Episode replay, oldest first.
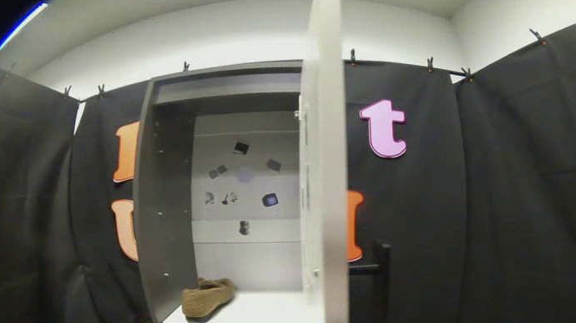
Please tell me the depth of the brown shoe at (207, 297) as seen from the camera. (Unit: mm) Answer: The brown shoe at (207, 297) appears at a camera distance of 438 mm.
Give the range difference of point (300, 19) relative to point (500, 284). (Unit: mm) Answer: From the viewpoint, point (300, 19) is farther than point (500, 284) by approximately 595 mm.
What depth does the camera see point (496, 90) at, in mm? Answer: In this image, the depth of point (496, 90) is roughly 600 mm.
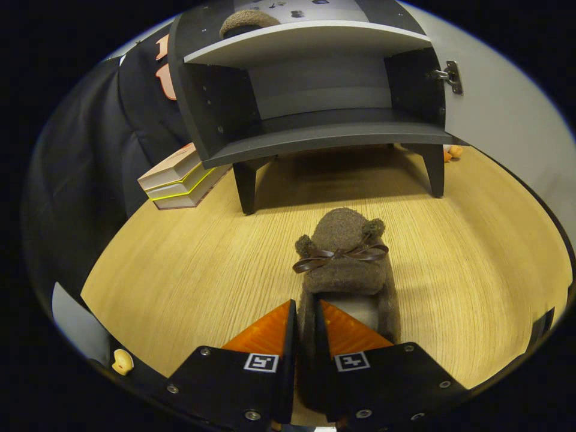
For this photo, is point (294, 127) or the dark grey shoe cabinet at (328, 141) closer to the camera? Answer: In the comparison between point (294, 127) and the dark grey shoe cabinet at (328, 141), the closer to the camera is the dark grey shoe cabinet at (328, 141).
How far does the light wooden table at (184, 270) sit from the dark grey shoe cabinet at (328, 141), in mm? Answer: Straight-line distance, the dark grey shoe cabinet at (328, 141) to the light wooden table at (184, 270): 275 mm.
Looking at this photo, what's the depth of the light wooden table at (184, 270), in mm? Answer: The picture puts the light wooden table at (184, 270) at a depth of 249 mm.
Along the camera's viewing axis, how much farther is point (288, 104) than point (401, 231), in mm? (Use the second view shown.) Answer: Compared with point (401, 231), point (288, 104) is farther from the lens by 168 mm.
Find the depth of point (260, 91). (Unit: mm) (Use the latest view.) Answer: Point (260, 91) is at a depth of 369 mm.
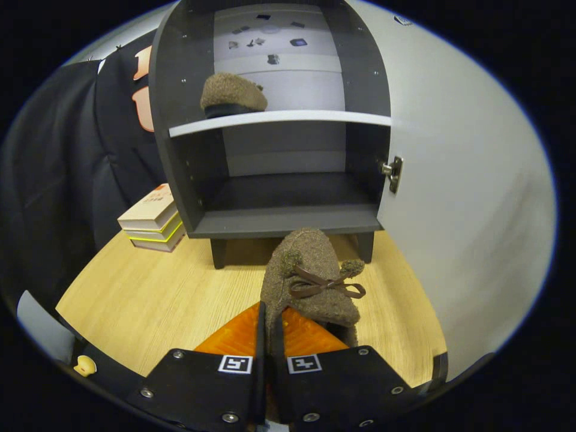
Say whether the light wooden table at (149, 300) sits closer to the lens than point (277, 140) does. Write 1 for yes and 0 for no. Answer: 1
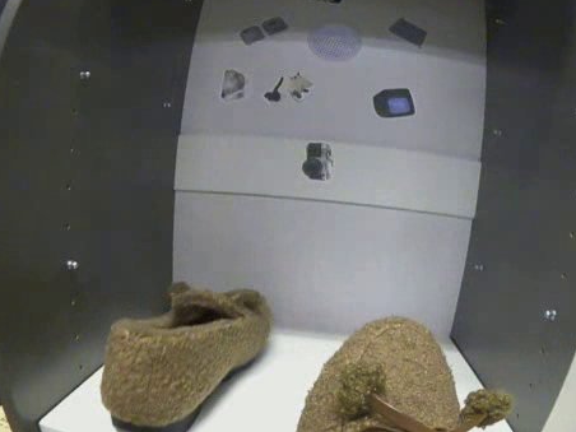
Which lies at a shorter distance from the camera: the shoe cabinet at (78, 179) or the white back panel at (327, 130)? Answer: Comparing the shoe cabinet at (78, 179) and the white back panel at (327, 130), the smaller distance from the camera belongs to the shoe cabinet.
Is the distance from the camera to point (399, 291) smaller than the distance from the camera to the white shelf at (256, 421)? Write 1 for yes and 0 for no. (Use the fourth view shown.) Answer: 0
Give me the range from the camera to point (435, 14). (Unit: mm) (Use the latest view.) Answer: In camera coordinates, point (435, 14) has a depth of 413 mm.
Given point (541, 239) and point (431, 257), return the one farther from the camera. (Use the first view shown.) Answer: From the camera's viewpoint, the farther of point (541, 239) and point (431, 257) is point (431, 257).
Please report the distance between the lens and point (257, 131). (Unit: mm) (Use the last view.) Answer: From the lens, point (257, 131) is about 438 mm away.
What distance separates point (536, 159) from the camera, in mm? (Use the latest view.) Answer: Point (536, 159) appears at a camera distance of 279 mm.
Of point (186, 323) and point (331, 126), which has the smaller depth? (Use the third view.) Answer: Of point (186, 323) and point (331, 126), the shallower in depth is point (186, 323).
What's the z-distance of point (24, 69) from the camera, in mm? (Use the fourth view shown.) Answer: Point (24, 69) lies at roughly 200 mm from the camera.
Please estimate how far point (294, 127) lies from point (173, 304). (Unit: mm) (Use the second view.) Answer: A string stretched from point (294, 127) to point (173, 304) would measure 341 mm.
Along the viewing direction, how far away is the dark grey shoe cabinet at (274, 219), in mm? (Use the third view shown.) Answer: The z-distance from the camera to the dark grey shoe cabinet at (274, 219) is 341 mm.
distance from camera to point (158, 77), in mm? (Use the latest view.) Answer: Along the camera's viewing axis, point (158, 77) is 379 mm out.
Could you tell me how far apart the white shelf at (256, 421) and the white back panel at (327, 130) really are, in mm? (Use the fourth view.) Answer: A straight line from the white shelf at (256, 421) to the white back panel at (327, 130) would be 324 mm long.
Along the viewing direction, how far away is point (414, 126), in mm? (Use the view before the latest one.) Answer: Point (414, 126) is at a depth of 162 mm.
